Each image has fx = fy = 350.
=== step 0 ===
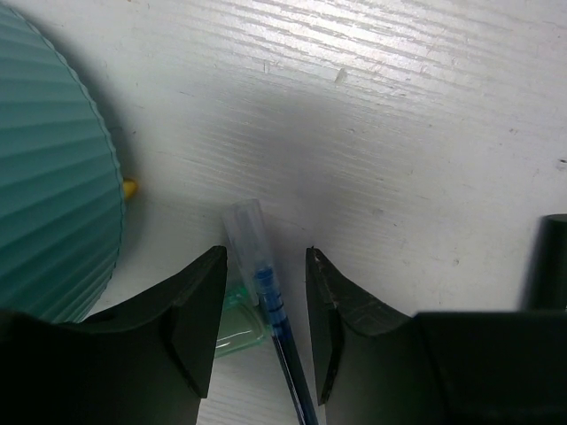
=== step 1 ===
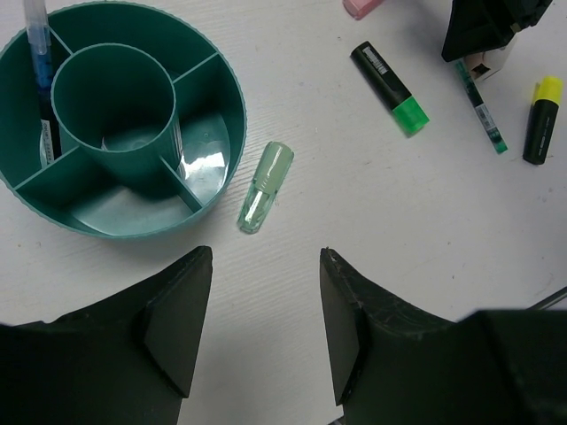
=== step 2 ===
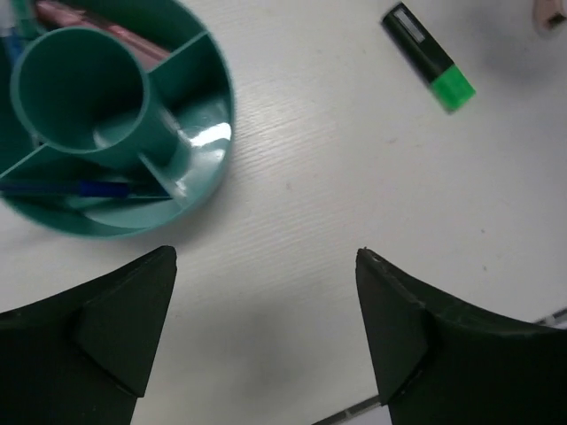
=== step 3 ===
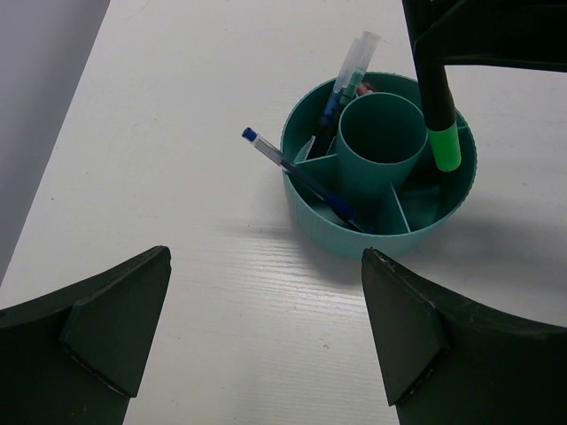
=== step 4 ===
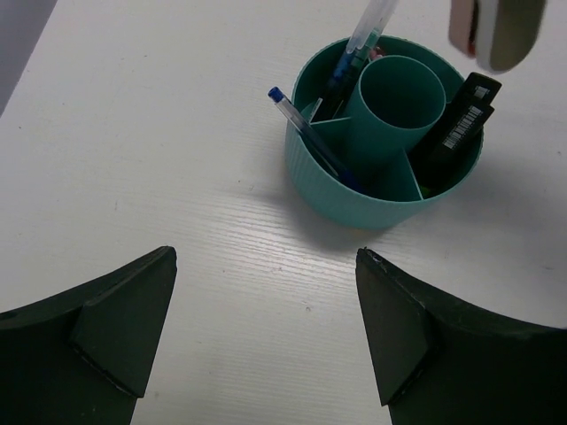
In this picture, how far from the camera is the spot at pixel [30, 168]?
32.8 cm.
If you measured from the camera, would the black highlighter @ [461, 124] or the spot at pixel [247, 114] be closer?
The black highlighter @ [461, 124].
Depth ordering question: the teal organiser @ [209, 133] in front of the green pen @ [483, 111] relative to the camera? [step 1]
Yes.
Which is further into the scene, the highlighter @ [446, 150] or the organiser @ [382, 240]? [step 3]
The organiser.
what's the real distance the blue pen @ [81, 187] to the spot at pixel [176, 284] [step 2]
11.5 cm.
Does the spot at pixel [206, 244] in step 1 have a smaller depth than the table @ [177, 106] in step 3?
Yes.
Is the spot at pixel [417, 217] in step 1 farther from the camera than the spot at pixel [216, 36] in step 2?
Yes.
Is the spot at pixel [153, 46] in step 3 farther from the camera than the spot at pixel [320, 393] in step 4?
Yes.
